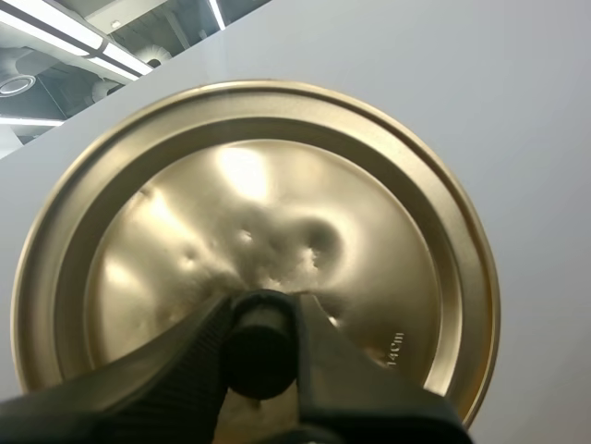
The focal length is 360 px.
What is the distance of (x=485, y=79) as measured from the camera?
15.39 inches

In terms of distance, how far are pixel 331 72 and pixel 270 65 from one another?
68 mm

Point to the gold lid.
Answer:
(278, 204)

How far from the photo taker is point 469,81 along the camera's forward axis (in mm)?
391

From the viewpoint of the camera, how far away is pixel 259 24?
402mm

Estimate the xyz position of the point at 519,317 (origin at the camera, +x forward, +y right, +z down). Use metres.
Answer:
(0.419, 0.256, 0.114)

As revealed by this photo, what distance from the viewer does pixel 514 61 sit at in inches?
15.40

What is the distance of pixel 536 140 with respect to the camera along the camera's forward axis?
1.274 feet

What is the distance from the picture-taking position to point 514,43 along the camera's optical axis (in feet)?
1.288

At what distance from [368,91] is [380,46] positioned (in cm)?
5.3

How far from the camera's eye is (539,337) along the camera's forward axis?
16.72 inches

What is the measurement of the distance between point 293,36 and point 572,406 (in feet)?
1.817

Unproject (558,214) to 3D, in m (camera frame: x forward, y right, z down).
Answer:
(0.393, 0.284, -0.008)

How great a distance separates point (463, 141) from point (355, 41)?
16.2 centimetres

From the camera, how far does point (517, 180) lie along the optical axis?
1.281 feet
